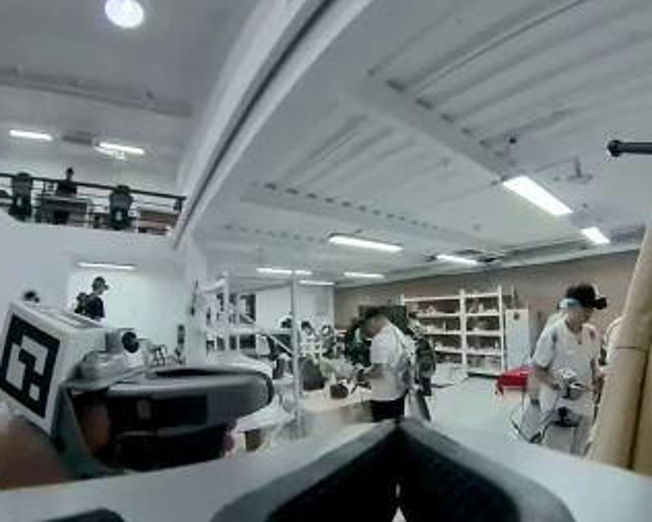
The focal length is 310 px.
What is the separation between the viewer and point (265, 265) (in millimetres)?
5355

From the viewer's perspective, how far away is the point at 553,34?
104.2 centimetres

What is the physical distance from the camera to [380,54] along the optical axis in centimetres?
114.1

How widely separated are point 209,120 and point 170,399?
631.9cm

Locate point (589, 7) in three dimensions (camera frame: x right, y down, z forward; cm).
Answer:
(107.8, -116.3, 83.0)

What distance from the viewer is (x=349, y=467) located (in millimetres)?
83

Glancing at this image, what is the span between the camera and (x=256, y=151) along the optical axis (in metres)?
2.063

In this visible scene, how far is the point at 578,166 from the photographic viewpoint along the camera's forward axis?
1716 mm

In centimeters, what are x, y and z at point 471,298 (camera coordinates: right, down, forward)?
(239.1, 63.0, 476.5)

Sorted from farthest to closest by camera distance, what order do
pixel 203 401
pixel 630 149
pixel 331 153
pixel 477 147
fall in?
pixel 331 153, pixel 477 147, pixel 630 149, pixel 203 401

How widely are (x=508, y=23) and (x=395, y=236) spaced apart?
3.360m

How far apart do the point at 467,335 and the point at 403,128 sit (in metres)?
3.859

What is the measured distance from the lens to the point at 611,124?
1.532 m

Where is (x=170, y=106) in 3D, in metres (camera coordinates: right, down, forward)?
(-2.883, -2.712, 5.260)

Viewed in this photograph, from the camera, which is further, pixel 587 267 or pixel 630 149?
pixel 587 267

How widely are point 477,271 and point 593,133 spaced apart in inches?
137.78

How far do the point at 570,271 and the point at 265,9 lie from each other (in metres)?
5.623

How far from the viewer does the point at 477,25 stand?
44.88 inches

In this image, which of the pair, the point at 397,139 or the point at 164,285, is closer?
the point at 397,139

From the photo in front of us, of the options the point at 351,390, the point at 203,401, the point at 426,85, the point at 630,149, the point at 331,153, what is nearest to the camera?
the point at 203,401

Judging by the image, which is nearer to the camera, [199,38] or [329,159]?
[329,159]

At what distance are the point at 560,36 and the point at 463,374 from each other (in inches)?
184.76

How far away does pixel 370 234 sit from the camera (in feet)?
14.192
